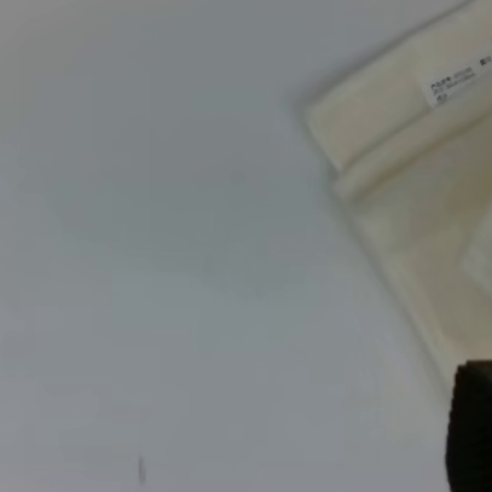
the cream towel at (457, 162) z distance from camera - 25.8 centimeters
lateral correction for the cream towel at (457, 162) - right
